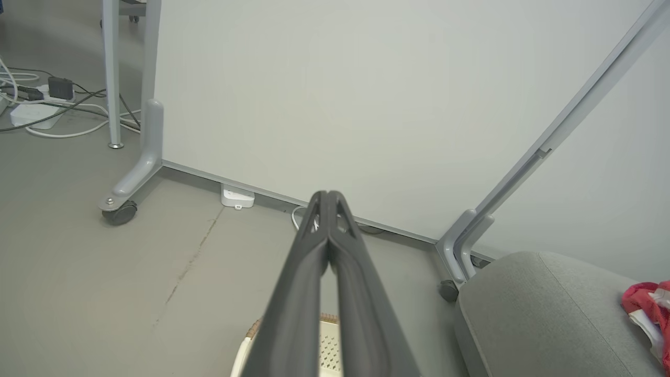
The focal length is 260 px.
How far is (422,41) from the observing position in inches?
21.95

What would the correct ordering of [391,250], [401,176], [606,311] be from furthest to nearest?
[391,250]
[401,176]
[606,311]

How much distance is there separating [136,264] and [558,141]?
3.639ft

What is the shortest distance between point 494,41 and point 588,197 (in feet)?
2.16

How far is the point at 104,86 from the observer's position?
100.2 centimetres

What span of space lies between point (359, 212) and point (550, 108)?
23.26 inches

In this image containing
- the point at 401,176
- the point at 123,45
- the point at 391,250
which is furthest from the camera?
the point at 123,45

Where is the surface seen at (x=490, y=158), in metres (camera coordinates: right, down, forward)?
(0.447, -0.062, 0.729)

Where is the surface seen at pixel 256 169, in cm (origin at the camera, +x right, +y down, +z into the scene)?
(-22.5, -3.1, 72.9)

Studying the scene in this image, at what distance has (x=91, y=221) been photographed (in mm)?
569

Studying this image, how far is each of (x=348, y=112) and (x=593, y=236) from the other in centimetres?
105.4

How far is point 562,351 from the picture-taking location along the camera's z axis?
1.335 feet

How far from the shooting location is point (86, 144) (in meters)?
0.74

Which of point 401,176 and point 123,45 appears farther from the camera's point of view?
point 123,45

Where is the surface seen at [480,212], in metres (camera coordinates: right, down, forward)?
(0.481, 0.106, 0.843)

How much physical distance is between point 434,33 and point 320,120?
1.049 ft

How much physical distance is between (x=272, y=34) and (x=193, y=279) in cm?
56.4

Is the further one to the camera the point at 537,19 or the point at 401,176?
the point at 401,176

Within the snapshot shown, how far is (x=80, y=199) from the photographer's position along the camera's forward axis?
60.0 cm

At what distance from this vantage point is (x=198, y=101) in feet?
2.03

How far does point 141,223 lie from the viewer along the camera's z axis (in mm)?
613

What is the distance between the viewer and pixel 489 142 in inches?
27.57

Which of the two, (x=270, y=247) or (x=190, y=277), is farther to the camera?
(x=270, y=247)
